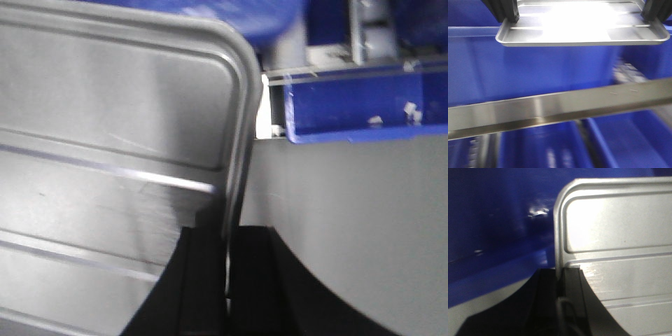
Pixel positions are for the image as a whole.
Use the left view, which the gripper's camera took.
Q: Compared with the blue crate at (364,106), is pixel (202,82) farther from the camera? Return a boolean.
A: false
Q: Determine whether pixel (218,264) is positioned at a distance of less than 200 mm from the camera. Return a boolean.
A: true
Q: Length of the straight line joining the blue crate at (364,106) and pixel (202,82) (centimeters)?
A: I'd say 74.4 cm.
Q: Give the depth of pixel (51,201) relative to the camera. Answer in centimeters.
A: Maybe 13.6 cm.
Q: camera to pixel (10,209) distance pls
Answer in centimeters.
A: About 14.0 cm from the camera.
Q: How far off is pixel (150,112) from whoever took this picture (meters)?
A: The depth is 0.122 m.
